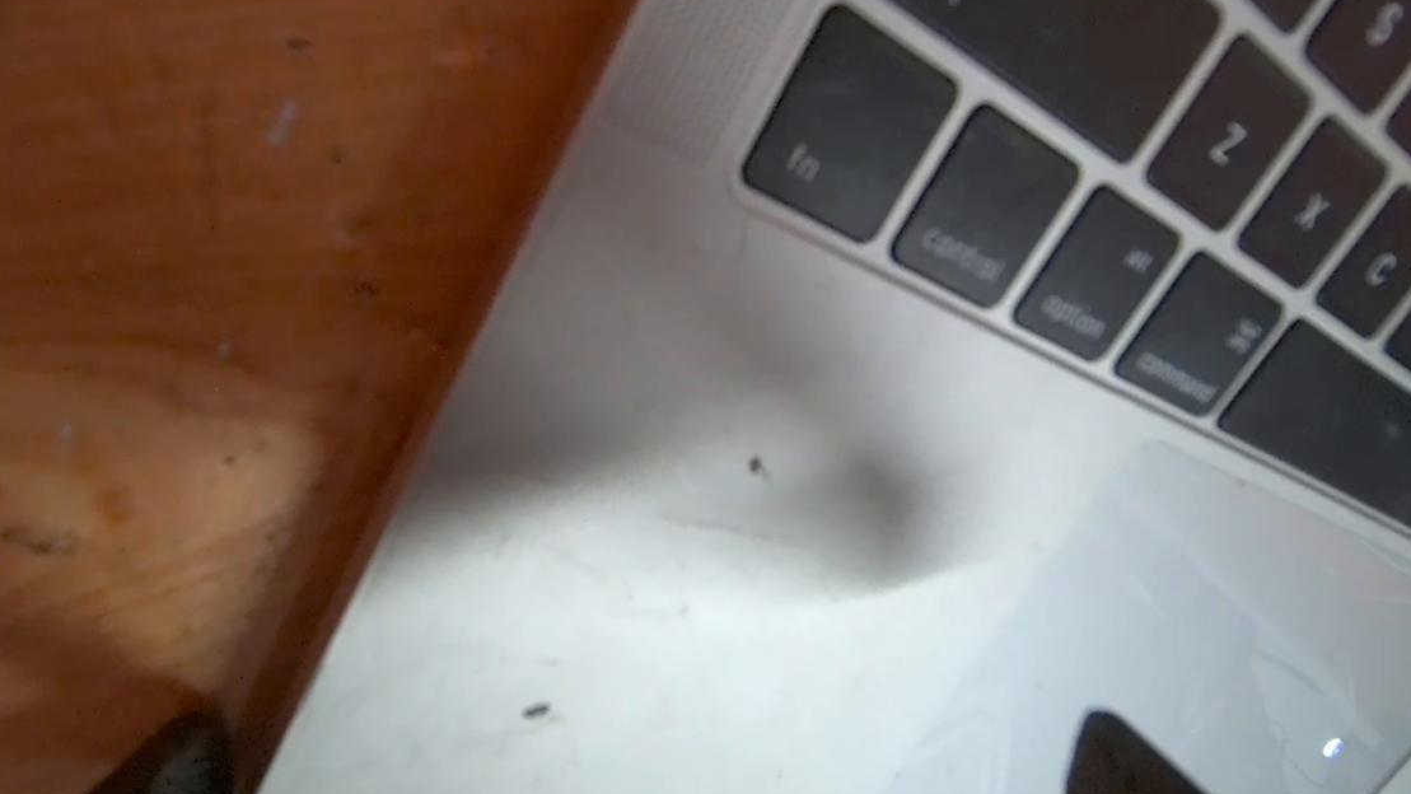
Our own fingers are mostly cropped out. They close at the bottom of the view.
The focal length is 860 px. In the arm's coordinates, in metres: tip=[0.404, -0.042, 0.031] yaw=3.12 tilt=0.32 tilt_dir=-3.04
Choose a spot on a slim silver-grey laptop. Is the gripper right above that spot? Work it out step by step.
Slim silver-grey laptop: pixel (1168, 303)
Where the gripper would land: (620, 717)
Error right in the image ≈ 0.066 m
Error up in the image ≈ 0.041 m
Image right, in the arm's axes = (cos(yaw), sin(yaw)) = (cos(3.12), sin(3.12)) = (-1.000, 0.022)
Image up, in the arm's axes = (-sin(yaw), cos(yaw)) = (-0.022, -1.000)
Move = error right * image right + error up * image up = 0.066 * (-1.000, 0.022) + 0.041 * (-0.022, -1.000) = (-0.067, -0.040) m
Goal = tip + move = (0.404, -0.042) + (-0.067, -0.040) = (0.337, -0.082) m
Length of the move = sqrt((-0.067)^2 + (-0.040)^2) = 0.078 m
Lined up (within 0.02 m)? 0.078 >= 0.02, so no
